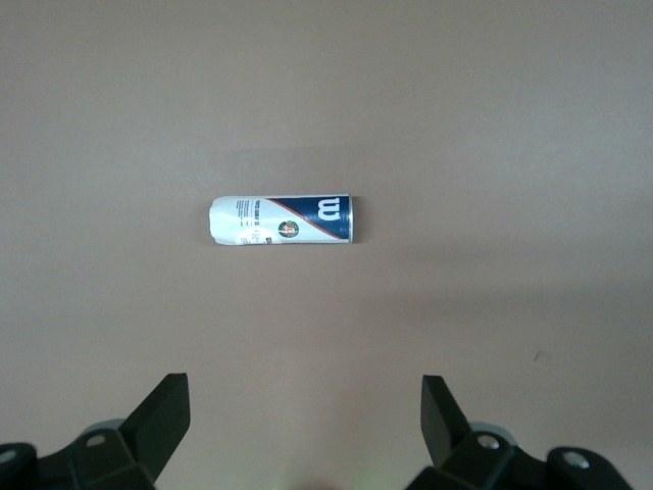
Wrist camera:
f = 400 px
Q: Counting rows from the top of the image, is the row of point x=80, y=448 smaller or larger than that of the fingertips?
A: larger
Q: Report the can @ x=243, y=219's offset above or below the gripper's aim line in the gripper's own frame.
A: up by 0.068 m
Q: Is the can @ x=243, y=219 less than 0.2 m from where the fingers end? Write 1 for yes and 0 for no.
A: 0
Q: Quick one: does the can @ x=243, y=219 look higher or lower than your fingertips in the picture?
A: higher
